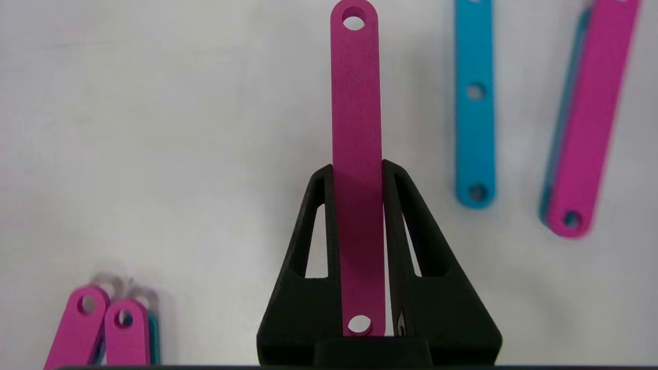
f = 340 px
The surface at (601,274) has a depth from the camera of 16.5 cm.
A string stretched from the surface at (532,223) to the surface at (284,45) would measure 15.8 cm.
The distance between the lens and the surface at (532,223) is 16.8 cm.
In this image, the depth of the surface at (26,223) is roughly 17.8 cm.
